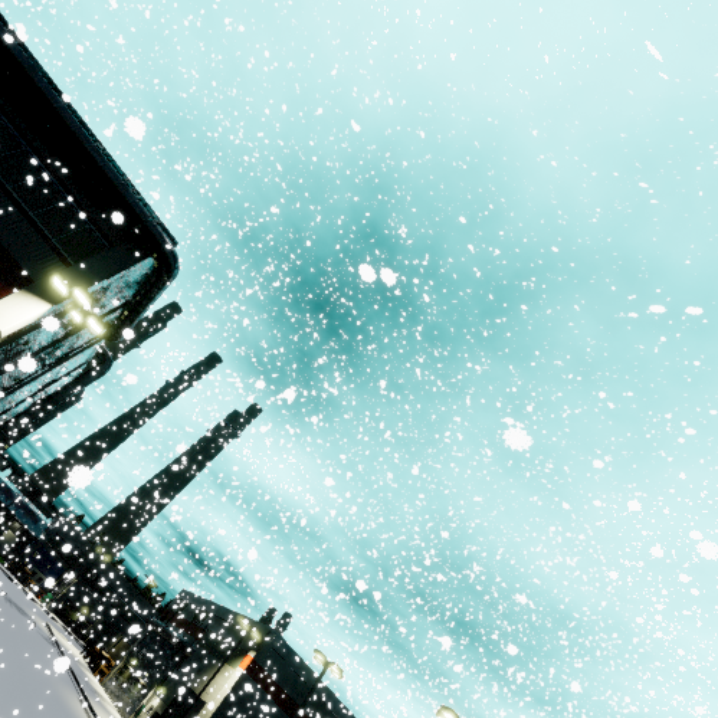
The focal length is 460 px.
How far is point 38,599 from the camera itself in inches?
2987

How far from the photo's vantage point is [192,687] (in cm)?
3877

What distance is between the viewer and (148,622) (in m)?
51.4

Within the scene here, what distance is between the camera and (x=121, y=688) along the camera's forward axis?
45784 millimetres

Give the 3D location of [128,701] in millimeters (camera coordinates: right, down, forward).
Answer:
(-20931, 31166, 42868)

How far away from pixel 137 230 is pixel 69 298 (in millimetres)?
3636

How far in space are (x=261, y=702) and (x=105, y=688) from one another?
859 inches

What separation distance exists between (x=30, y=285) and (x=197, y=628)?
137ft

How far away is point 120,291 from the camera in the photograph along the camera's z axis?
915 inches

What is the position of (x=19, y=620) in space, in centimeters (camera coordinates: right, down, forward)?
(-2978, 2295, 4156)

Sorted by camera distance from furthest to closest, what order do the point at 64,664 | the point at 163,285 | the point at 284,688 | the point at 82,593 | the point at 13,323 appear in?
the point at 82,593 > the point at 284,688 > the point at 163,285 > the point at 13,323 > the point at 64,664

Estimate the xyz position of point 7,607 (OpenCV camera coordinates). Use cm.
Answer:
(-3148, 2230, 4251)

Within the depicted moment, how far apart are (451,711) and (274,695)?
23204 millimetres

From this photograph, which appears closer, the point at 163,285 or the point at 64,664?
the point at 64,664

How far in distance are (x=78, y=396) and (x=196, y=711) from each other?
100 feet

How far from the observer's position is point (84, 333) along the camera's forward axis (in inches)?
1072

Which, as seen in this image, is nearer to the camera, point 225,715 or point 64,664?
point 64,664

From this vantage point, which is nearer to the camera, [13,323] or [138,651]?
[13,323]

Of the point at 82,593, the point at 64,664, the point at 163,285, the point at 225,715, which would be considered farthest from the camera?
the point at 82,593

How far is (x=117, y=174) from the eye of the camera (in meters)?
18.7

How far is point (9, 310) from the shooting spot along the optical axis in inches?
645

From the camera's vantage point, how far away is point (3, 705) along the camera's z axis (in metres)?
19.0

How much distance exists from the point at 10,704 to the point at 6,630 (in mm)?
16752
